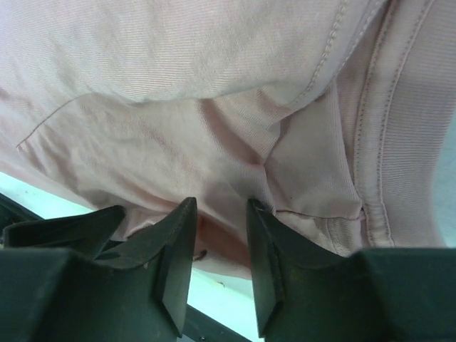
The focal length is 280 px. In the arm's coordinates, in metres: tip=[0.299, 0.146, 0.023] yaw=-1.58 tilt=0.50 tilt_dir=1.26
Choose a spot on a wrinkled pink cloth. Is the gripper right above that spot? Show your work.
Wrinkled pink cloth: pixel (311, 107)
Spot straight below the gripper: (227, 195)
Gap right in the image ~ 0.032 m
Gap up in the image ~ 0.061 m
Image right, in the arm's axes = (cos(yaw), sin(yaw)) = (cos(-1.58), sin(-1.58)) = (-0.009, -1.000)
Image up, in the arm's axes = (-sin(yaw), cos(yaw)) = (1.000, -0.009)
Move = gap right * image right + gap up * image up = 0.032 * (-0.009, -1.000) + 0.061 * (1.000, -0.009) = (0.061, -0.033) m
New position = tip + move = (0.299, 0.146) + (0.061, -0.033) = (0.360, 0.113) m
Length of the move = sqrt(0.061**2 + (-0.033)**2) = 0.069 m
Lined up (within 0.02 m)? 0.069 >= 0.02, so no
